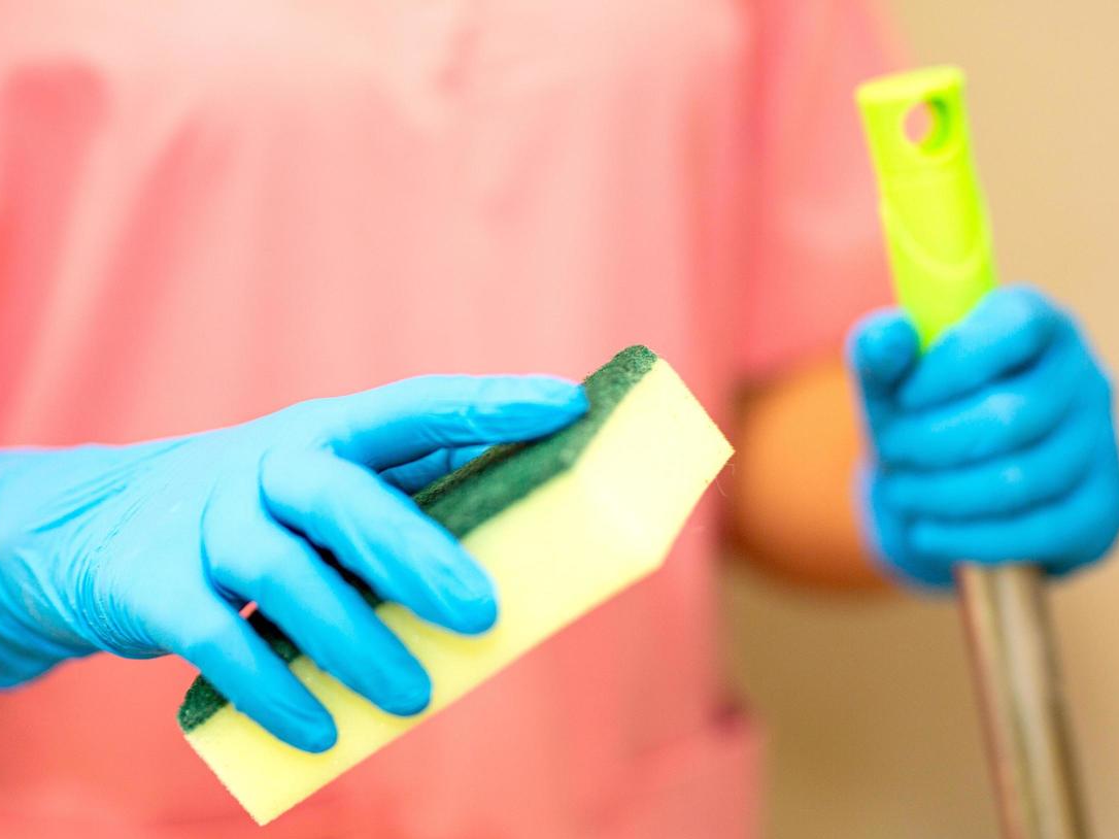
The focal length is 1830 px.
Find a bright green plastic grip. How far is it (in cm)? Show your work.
Pixel: (929, 197)
Edges: (908, 73), (944, 331)
Apparent size = sqrt((944 - 908)^2 + (331 - 73)^2) = 260 px
True size: about 7.4 cm
Depth = focal length * true size / apparent size = 1830 * 7.4 / 260 = 52.1 cm
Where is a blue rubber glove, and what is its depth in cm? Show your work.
Pixel: (988, 439)
Edges: (897, 312), (1057, 573)
Apparent size = sqrt((1057 - 897)^2 + (573 - 312)^2) = 306 px
True size: about 10.1 cm
Depth = focal length * true size / apparent size = 1830 * 10.1 / 306 = 60.4 cm
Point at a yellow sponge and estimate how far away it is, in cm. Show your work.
Pixel: (529, 556)
Edges: (234, 793), (698, 406)
Apparent size = sqrt((698 - 234)^2 + (793 - 406)^2) = 604 px
True size: about 13.9 cm
Depth = focal length * true size / apparent size = 1830 * 13.9 / 604 = 42.1 cm
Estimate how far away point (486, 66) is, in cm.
59.6
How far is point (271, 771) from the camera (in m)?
0.432
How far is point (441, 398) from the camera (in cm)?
42.3
